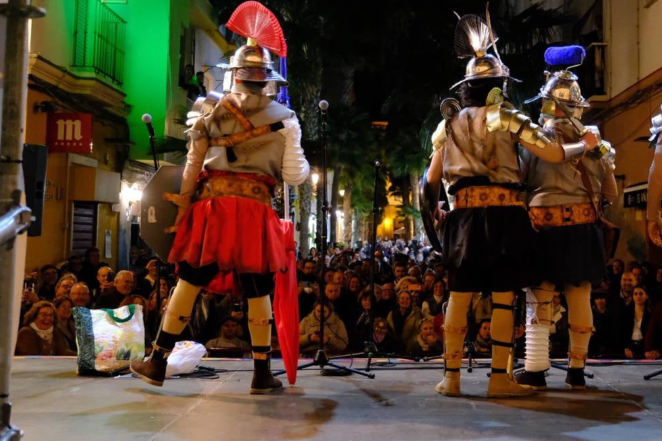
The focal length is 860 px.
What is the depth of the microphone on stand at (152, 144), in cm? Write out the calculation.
Edge pixels: (145, 113), (158, 168)
Real span ≈ 38.2 cm
Span in the image = √((158 − 145)² + (168 − 113)²) = 57 px
Depth = focal length × real span / span in the image = 860 × 38.2 / 57 = 576.4 cm
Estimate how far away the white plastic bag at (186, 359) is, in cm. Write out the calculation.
Edge pixels: (167, 359), (203, 359)
Real span ≈ 23.2 cm
Span in the image = 203 − 167 = 36 px
Depth = focal length × real span / span in the image = 860 × 23.2 / 36 = 554.2 cm
